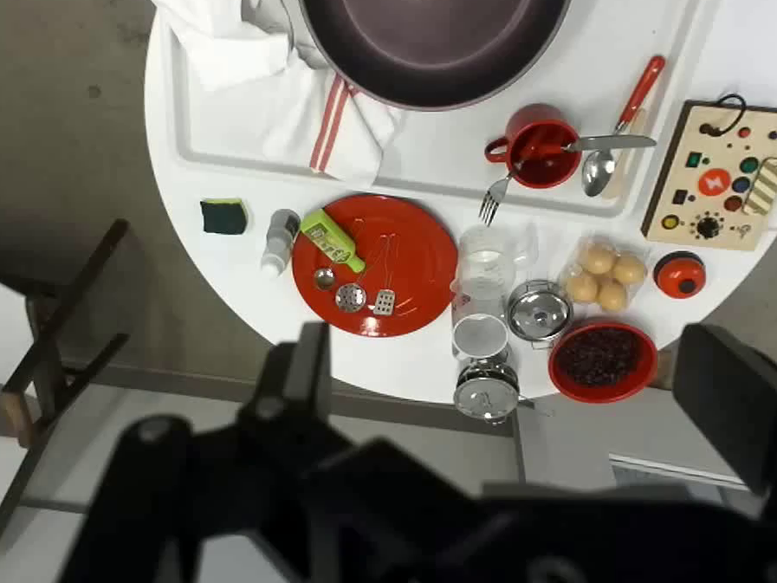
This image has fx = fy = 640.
**Question:** Horizontally in the image, is the red plate at <404, 243> on the left or the right of the red bowl at <585, 393>?
**Answer:** Left

**Question:** Which horizontal direction does the red plate at <404, 243> take toward the tray at <644, 5> in this image, right or left?
**Answer:** Right

**Question:** On the image's horizontal axis, does the red mug at <540, 133> fall left or right of the red plate at <404, 243>?
**Answer:** Right

**Question:** If the tray at <644, 5> were slid to the red mug at <540, 133>, which way would it move in the image, down or up?
**Answer:** Down

**Question:** Toward the red plate at <404, 243>, does the red bowl at <585, 393> need to move up or down in the image?
**Answer:** Up

**Question:** Is the measured width of the red bowl at <585, 393> below 8 centimeters?
**Answer:** No

